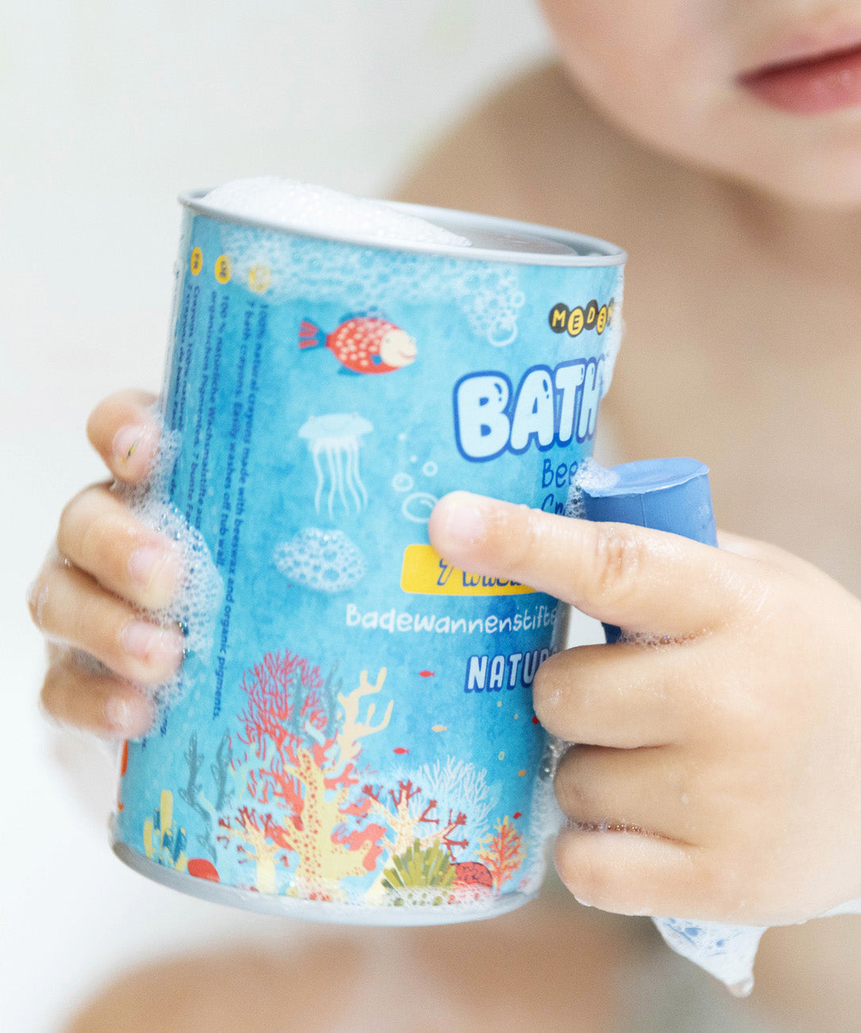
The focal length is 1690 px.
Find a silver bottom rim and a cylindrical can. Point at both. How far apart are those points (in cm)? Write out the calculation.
Silver bottom rim: at (318, 907), depth ≈ 28.2 cm
Cylindrical can: at (345, 569), depth ≈ 27.2 cm
Difference across the image ≈ 5.7 cm
Depth difference = 28.2 − 27.2 = 1.0 cm
Total distance = √(difference across the image² + depth difference²) = √(5.7² + 1.0²) = 5.8 cm
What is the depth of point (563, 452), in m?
0.282
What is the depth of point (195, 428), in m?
0.282
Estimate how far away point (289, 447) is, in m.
0.271
